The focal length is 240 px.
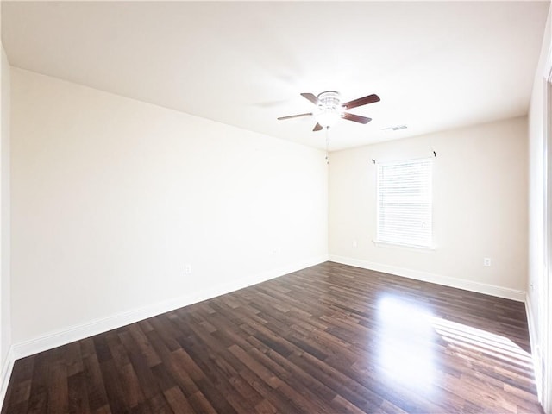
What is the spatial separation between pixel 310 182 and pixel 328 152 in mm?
905

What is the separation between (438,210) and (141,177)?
4395 millimetres

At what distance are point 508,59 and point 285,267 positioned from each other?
153 inches

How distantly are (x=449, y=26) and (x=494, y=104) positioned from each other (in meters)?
1.92

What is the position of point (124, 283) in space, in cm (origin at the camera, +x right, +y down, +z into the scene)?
(-169, 85, 273)

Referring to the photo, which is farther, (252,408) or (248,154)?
(248,154)

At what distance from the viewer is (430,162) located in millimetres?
4105

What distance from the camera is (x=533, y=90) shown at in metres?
2.45

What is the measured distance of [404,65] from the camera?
2.08 metres

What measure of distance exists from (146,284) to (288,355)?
1850mm

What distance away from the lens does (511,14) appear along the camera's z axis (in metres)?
1.52

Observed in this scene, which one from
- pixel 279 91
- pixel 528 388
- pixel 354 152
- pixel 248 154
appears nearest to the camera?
pixel 528 388

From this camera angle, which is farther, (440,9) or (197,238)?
(197,238)

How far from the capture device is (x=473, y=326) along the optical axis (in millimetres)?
2615

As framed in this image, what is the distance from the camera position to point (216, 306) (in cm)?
318

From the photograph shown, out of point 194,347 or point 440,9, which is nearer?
point 440,9

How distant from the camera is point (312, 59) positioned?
1985mm

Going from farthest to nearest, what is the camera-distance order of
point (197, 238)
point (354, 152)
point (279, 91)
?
1. point (354, 152)
2. point (197, 238)
3. point (279, 91)

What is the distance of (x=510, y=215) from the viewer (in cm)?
338

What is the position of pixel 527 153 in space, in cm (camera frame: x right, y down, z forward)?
(331, -70, 322)

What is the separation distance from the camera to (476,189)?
144 inches

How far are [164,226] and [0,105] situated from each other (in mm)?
1713

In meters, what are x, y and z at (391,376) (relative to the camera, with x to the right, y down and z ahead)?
(0.88, 1.30, 1.88)
